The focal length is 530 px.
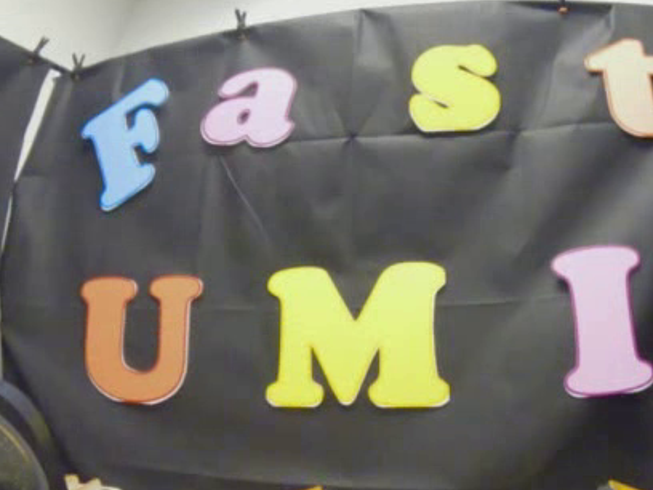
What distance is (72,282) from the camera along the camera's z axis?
1118mm

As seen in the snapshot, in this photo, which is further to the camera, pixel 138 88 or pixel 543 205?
pixel 138 88

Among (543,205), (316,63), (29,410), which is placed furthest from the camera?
(316,63)

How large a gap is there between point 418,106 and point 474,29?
27.5 centimetres

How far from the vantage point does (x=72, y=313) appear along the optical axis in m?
1.094

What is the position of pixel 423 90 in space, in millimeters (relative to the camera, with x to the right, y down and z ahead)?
(196, -387, 1080)

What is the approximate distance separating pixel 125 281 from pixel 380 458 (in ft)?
2.244

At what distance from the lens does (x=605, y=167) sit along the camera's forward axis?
0.891 m

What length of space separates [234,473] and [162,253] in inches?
21.14

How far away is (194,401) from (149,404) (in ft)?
0.357

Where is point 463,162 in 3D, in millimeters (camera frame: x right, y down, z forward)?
(267, -190, 1000)

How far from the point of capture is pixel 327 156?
3.581 ft

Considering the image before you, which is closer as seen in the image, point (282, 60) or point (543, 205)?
point (543, 205)

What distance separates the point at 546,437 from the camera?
0.775 metres

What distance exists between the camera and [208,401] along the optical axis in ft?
3.214

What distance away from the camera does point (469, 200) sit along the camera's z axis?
0.983 meters

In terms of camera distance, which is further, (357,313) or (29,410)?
(357,313)

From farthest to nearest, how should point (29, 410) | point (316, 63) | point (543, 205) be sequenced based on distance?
point (316, 63) → point (543, 205) → point (29, 410)

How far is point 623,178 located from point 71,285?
1.224 meters

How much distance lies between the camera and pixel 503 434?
2.650 feet

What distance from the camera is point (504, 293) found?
0.899 m

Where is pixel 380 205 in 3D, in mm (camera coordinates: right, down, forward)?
(105, -89, 1030)

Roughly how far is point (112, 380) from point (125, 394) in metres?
0.047
